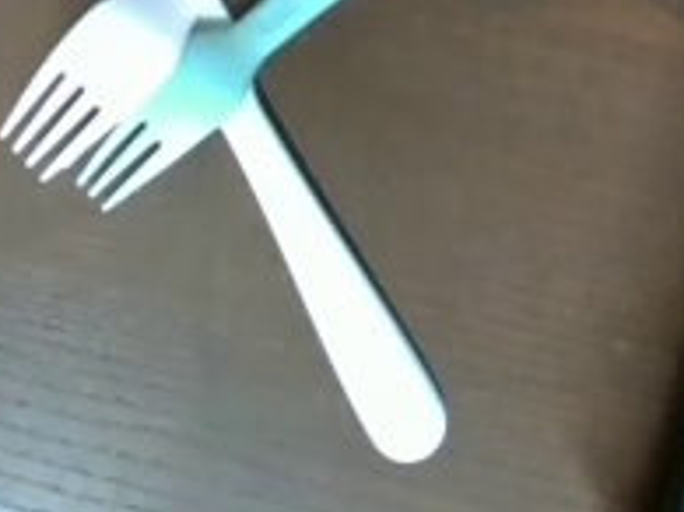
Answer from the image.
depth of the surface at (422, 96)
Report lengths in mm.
approx. 308 millimetres
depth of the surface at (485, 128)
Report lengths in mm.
approx. 311 millimetres
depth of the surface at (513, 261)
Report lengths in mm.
approx. 314 millimetres
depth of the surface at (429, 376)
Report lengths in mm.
approx. 311 millimetres
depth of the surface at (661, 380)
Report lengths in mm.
approx. 322 millimetres
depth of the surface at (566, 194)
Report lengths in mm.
approx. 315 millimetres
